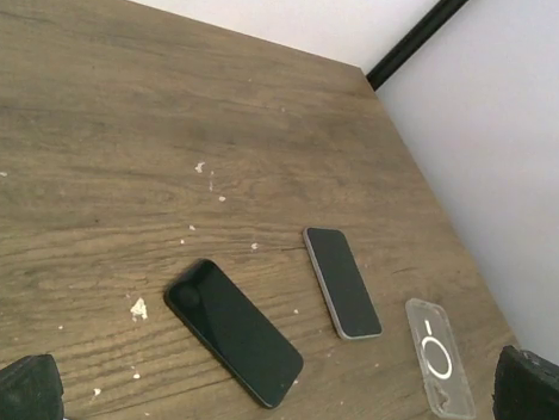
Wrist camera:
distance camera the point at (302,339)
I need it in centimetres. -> 49.4 centimetres
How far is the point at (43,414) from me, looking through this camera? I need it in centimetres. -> 8.7 centimetres
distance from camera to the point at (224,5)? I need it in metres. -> 0.724 metres
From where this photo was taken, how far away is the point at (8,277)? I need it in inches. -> 14.0 inches
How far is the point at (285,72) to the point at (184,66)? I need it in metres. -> 0.214 metres
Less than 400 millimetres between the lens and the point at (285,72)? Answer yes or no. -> No
